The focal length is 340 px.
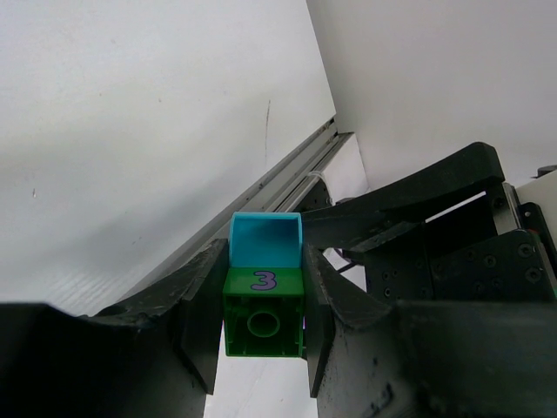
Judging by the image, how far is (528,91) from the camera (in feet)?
1.791

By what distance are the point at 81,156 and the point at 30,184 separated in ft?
0.144

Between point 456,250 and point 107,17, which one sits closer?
point 456,250

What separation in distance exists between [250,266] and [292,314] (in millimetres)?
27

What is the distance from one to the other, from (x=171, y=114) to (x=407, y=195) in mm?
265

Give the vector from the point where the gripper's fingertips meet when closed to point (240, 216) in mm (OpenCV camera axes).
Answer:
(-11, -15, 8)

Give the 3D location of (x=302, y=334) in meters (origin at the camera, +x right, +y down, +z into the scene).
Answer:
(0.009, 0.048, 0.133)

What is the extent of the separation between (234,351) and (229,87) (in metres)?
0.356

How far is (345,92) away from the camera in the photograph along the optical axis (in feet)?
2.292

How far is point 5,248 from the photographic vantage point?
0.228 m

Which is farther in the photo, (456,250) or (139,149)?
(139,149)

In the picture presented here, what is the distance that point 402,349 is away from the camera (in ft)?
0.124

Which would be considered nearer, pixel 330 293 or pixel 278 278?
pixel 330 293

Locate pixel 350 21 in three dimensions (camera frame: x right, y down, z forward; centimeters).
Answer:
(13.2, -35.2, 62.6)

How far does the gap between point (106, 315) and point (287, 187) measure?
0.488m

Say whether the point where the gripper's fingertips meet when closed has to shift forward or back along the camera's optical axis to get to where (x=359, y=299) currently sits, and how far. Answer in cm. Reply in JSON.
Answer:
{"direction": "back", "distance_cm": 6.5}

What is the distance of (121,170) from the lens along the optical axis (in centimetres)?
29.9

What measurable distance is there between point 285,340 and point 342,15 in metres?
0.654

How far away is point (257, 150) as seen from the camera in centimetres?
46.2

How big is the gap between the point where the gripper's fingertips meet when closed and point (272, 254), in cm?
0.4

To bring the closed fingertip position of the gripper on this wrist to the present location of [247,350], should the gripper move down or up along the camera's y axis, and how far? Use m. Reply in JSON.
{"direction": "down", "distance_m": 0.039}

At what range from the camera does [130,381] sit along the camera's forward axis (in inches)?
2.20

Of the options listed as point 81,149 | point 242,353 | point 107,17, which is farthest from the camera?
point 107,17

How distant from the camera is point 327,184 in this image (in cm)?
61.2

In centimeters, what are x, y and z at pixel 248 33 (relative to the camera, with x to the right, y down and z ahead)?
(-4.1, -24.1, 45.8)

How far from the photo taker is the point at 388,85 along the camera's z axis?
650mm

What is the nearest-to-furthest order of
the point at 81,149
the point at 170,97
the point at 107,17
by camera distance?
1. the point at 81,149
2. the point at 107,17
3. the point at 170,97
